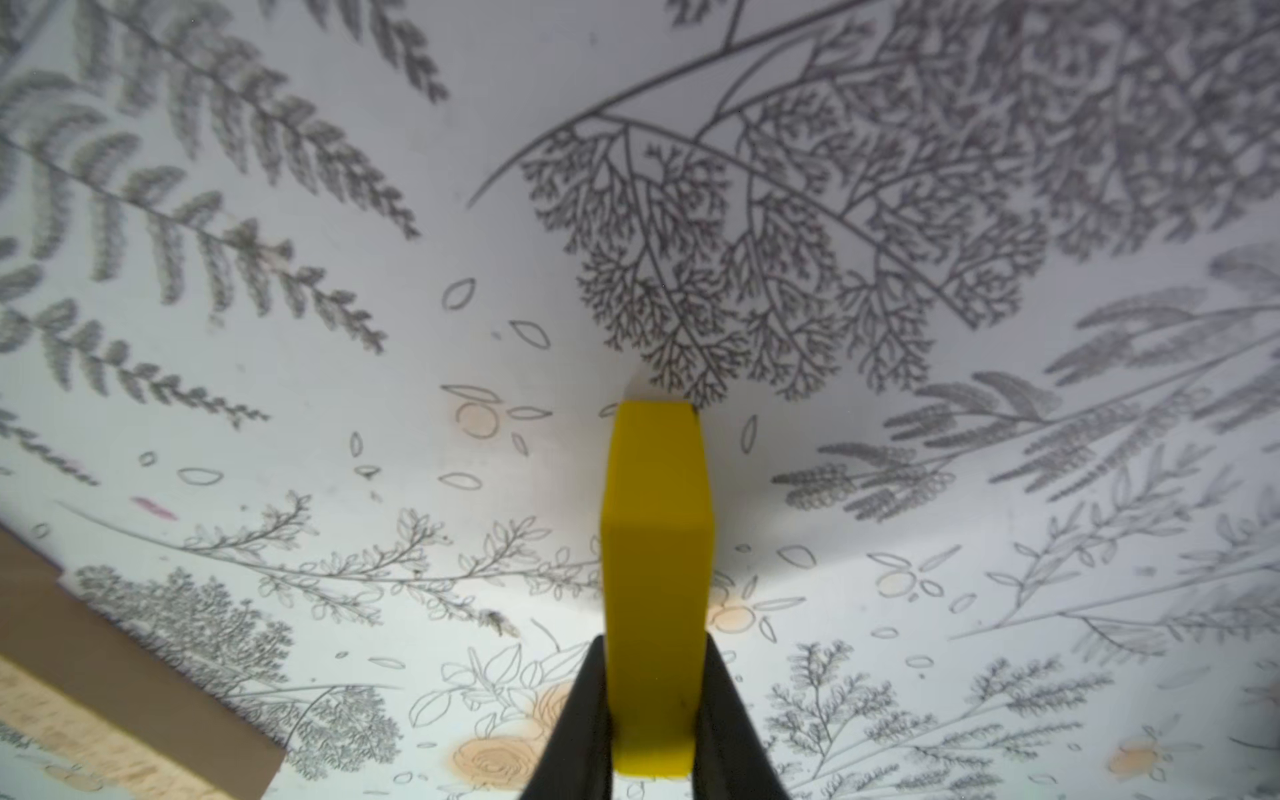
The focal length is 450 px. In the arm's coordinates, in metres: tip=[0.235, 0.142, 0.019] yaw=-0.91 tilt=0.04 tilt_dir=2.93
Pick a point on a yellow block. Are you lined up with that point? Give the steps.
Yellow block: at (657, 527)
Where the gripper would land: (649, 658)
Error right in the image ≈ 0.001 m
Error up in the image ≈ 0.046 m
Image right, in the arm's axes = (cos(yaw), sin(yaw)) = (cos(-0.91), sin(-0.91)) = (0.614, -0.790)
Image up, in the arm's axes = (-sin(yaw), cos(yaw)) = (0.790, 0.614)
Move = error right × image right + error up × image up = 0.001 × (0.614, -0.790) + 0.046 × (0.790, 0.614) = (0.037, 0.027) m
Goal = tip + move = (0.235, 0.142) + (0.037, 0.027) = (0.272, 0.169) m
Distance to move = √(0.037² + 0.027²) = 0.046 m
Lined up (within 0.02 m)? 0.046 ≥ 0.02, so no
